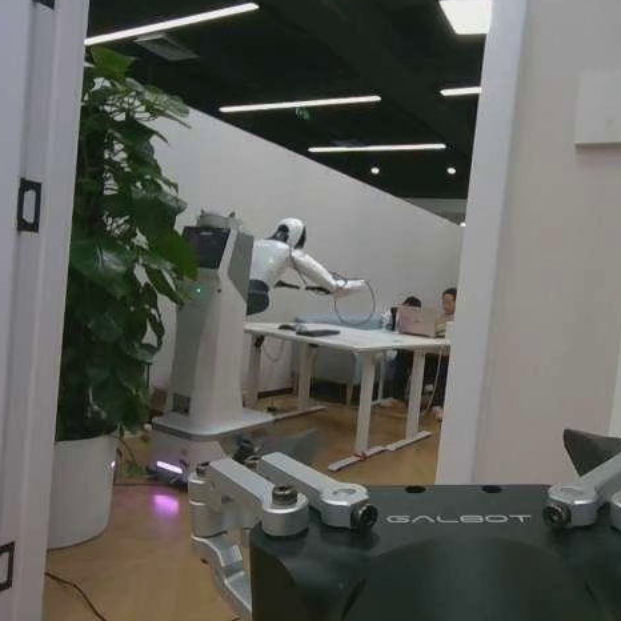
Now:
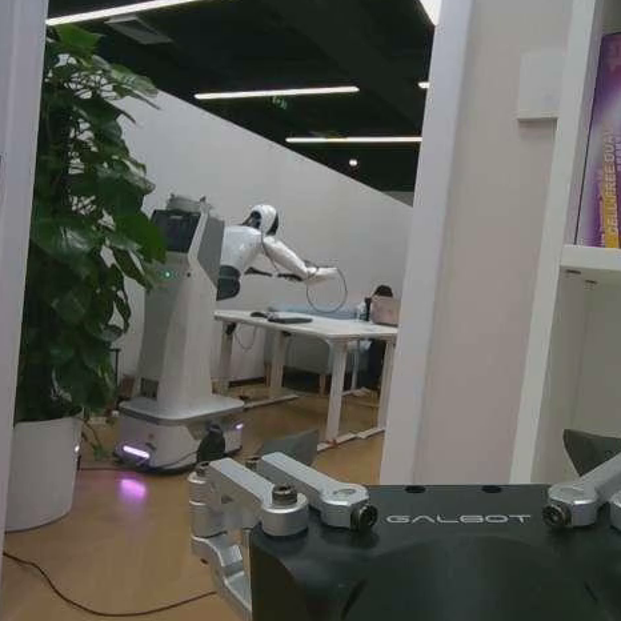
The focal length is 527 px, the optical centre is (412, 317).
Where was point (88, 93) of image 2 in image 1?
[122, 115]
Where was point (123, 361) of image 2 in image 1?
[154, 375]
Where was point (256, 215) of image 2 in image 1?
[284, 228]
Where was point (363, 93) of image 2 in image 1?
[384, 102]
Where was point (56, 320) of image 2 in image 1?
[93, 340]
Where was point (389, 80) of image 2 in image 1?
[411, 89]
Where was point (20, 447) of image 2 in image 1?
[60, 466]
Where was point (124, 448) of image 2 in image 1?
[158, 463]
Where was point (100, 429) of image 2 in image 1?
[134, 446]
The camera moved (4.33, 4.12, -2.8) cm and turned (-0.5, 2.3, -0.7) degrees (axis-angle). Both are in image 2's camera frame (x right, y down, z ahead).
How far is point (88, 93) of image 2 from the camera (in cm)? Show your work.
In image 1: (122, 115)
Lens distortion: small
With the camera's turn undone = (122, 115) rotated by (0.5, -2.3, 0.7) degrees = (95, 101)
Shift in y = 101 - 93 = 8 px, too small to triangulate
Depth ≈ 186.4 cm
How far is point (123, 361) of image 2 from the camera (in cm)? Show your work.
In image 1: (154, 375)
Lens distortion: small
With the camera's turn undone = (154, 375) rotated by (0.5, -2.3, 0.7) degrees = (127, 368)
Shift in y = 368 - 361 = 7 px, too small to triangulate
Depth ≈ 339.3 cm
